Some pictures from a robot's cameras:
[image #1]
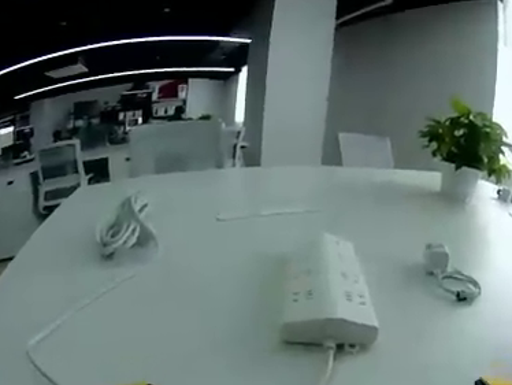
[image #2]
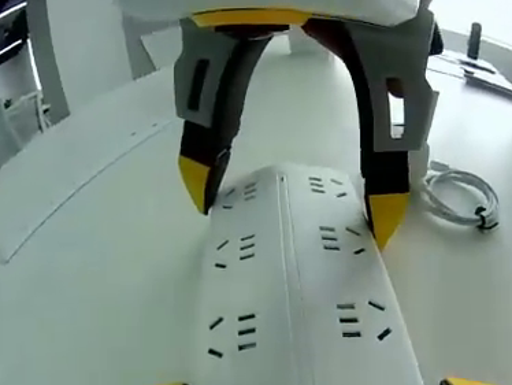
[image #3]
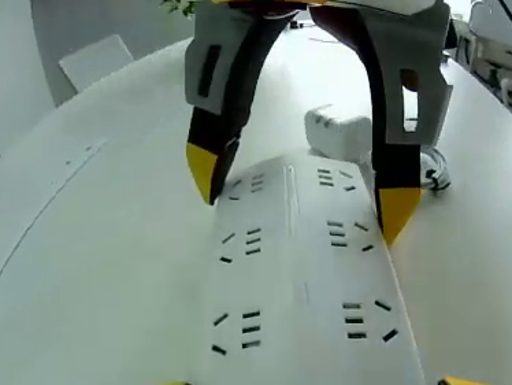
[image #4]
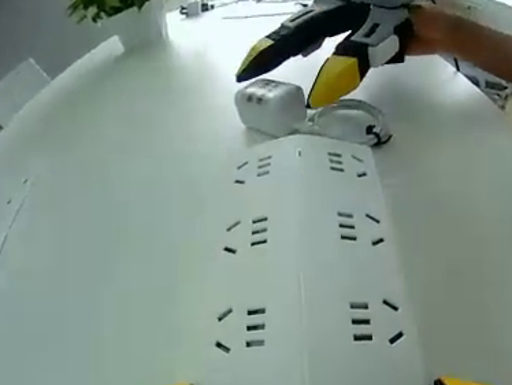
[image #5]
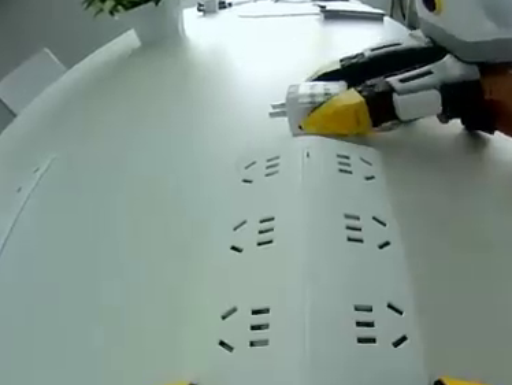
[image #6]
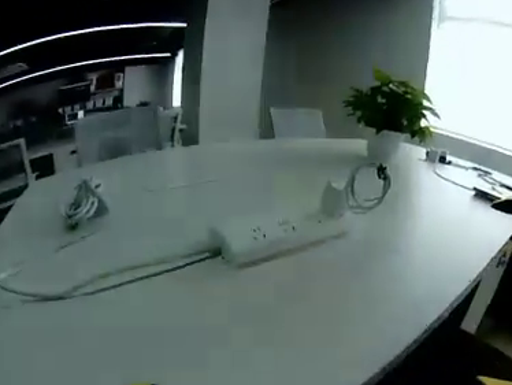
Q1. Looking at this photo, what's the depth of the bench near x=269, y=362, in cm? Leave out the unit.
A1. 20

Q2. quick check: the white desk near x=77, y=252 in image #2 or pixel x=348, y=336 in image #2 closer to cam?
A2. pixel x=348, y=336 in image #2

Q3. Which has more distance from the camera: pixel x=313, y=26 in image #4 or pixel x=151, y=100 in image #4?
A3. pixel x=151, y=100 in image #4

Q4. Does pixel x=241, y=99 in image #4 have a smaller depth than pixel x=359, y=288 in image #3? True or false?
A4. False.

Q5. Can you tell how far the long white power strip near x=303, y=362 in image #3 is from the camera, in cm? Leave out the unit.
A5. 9

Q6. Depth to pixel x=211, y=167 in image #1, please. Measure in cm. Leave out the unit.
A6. 138

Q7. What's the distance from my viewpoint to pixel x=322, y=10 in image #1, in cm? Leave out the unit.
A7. 265

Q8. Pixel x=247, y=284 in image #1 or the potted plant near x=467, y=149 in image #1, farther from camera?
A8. potted plant near x=467, y=149 in image #1

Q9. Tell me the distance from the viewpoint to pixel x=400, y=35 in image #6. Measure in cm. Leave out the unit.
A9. 220

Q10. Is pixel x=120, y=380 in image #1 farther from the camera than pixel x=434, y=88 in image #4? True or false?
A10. False.

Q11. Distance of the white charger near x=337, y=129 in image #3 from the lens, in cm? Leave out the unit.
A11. 21

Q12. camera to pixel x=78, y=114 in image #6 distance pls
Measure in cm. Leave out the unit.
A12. 437

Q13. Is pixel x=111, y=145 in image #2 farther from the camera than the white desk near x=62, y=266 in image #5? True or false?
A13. True.

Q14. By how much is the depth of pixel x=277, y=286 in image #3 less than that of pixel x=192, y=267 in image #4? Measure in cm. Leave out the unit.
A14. 5

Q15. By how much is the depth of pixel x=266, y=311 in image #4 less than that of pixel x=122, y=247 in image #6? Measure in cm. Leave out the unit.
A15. 29

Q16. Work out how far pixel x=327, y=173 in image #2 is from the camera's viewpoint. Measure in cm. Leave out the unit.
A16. 18

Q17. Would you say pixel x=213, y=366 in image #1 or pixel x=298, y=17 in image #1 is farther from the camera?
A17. pixel x=298, y=17 in image #1

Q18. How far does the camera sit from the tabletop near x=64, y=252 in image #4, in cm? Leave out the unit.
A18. 20

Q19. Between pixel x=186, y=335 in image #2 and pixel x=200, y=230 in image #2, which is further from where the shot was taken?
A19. pixel x=200, y=230 in image #2

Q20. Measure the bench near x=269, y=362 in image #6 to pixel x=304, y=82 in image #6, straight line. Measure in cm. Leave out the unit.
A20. 360

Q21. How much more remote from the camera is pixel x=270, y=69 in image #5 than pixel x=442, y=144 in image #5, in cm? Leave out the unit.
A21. 15

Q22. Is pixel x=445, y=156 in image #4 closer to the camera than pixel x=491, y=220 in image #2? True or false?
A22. False.

